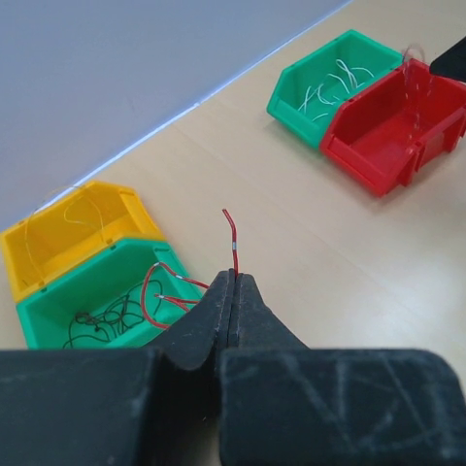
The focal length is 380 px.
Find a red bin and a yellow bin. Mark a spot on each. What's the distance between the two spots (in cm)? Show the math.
Red bin: pixel (409, 118), depth ~ 57.3 cm
Yellow bin: pixel (100, 214), depth ~ 53.7 cm
Difference across the image ~ 47.6 cm
Depth difference = 57.3 - 53.7 = 3.6 cm
Straight-line distance = sqrt(difference across the image**2 + depth difference**2) = sqrt(47.6**2 + 3.6**2) = 47.7 cm
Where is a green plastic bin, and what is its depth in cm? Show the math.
Location: (352, 49)
Edges: (284, 124), (370, 39)
Size in the image = sqrt((370 - 284)**2 + (124 - 39)**2) = 121 px
True size ~ 18.5 cm
Depth = focal length * true size / size in the image = 380 * 18.5 / 121 = 58.1 cm
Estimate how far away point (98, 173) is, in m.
0.630
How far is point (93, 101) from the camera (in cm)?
56.9
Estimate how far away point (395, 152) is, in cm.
54.3
